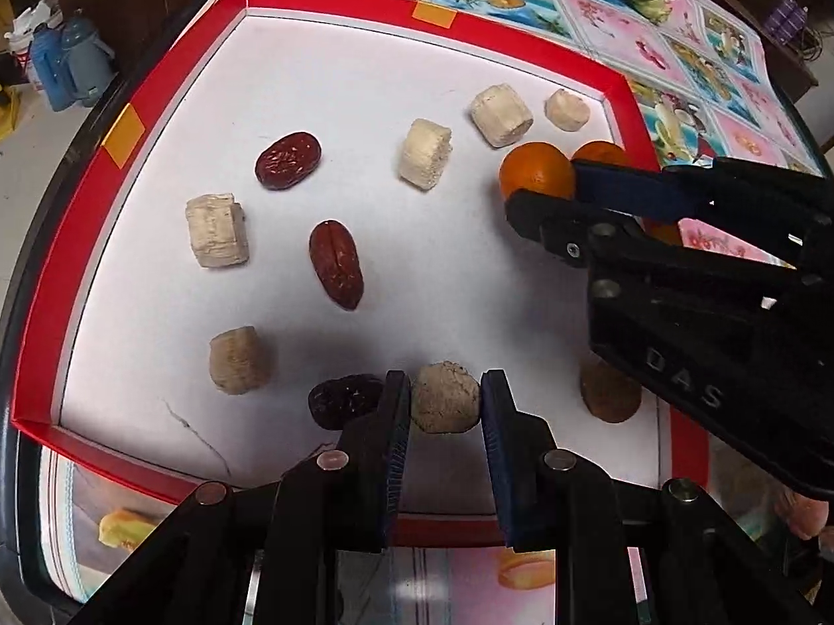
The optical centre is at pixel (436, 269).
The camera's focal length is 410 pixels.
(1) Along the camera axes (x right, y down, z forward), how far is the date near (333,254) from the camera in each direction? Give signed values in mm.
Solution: (-38, -8, 136)
